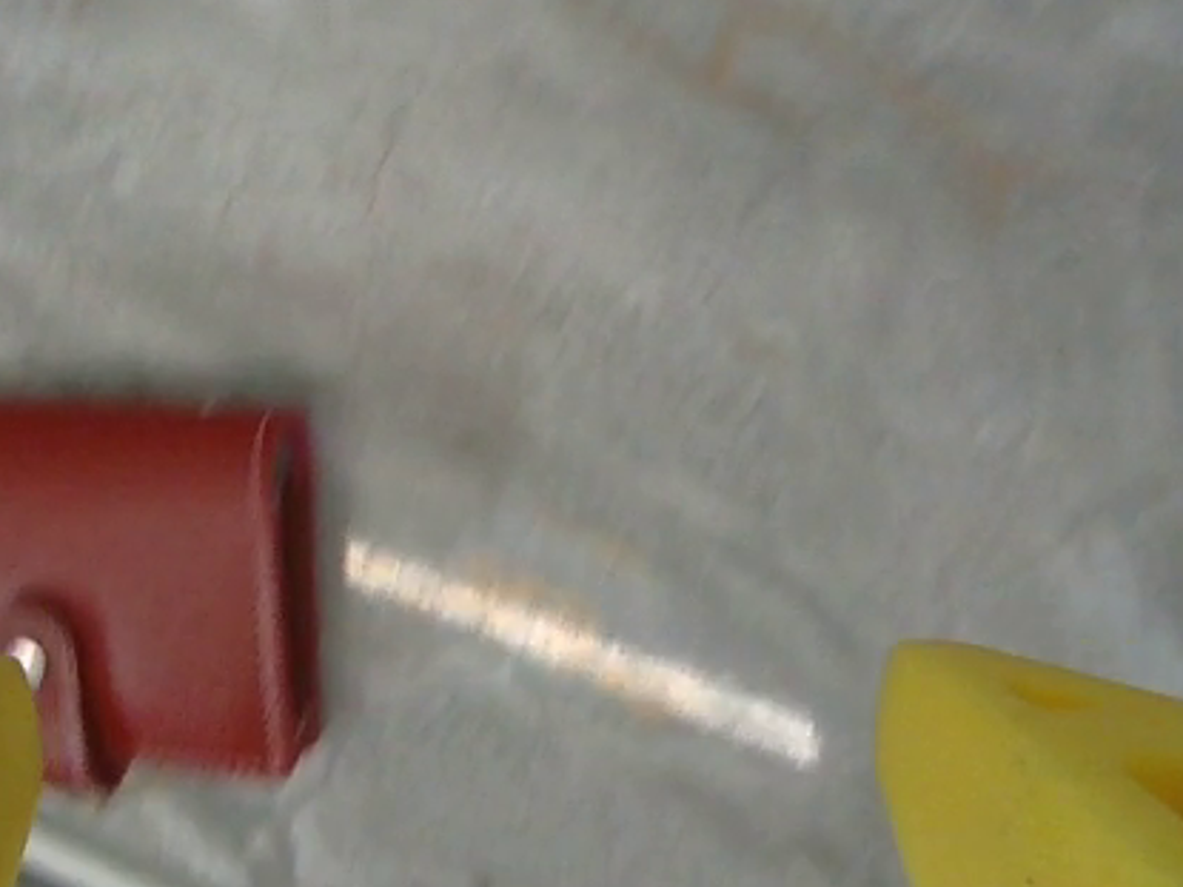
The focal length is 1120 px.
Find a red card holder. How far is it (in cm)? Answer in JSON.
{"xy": [121, 549], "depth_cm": 21.6}
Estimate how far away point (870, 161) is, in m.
0.196
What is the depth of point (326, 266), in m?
0.221
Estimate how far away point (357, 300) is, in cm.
22.0
